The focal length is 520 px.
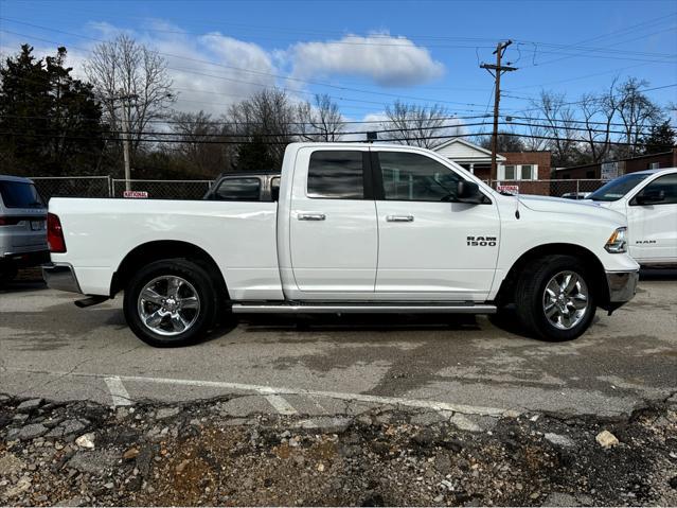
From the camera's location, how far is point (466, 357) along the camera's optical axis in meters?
4.99

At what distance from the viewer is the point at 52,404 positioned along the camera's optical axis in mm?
3863

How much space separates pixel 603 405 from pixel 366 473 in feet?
6.69

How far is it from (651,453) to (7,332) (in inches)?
253

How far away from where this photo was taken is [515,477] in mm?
2906

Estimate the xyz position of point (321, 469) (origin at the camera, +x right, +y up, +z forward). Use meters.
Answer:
(-0.10, -1.23, 2.97)

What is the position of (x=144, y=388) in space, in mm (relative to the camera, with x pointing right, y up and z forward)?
(-1558, -1081, 4172)

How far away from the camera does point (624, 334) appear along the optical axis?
19.3 feet

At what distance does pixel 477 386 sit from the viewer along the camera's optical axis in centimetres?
424

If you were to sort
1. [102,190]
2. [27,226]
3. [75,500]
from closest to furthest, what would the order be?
[75,500]
[27,226]
[102,190]

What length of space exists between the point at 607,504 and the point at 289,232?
343 cm

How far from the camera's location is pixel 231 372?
4555 mm

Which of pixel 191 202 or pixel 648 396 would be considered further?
pixel 191 202

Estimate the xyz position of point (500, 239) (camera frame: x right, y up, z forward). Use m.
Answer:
(1.63, 0.15, 5.22)

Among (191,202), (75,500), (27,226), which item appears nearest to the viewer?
(75,500)

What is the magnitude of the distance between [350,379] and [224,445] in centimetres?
143

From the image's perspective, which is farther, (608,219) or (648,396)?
(608,219)

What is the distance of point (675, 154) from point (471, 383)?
149 feet

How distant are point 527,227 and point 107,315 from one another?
17.3 ft

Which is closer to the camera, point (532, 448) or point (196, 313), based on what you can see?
point (532, 448)

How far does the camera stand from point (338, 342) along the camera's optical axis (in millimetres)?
5508

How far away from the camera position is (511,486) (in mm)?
2830

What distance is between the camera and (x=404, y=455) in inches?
123
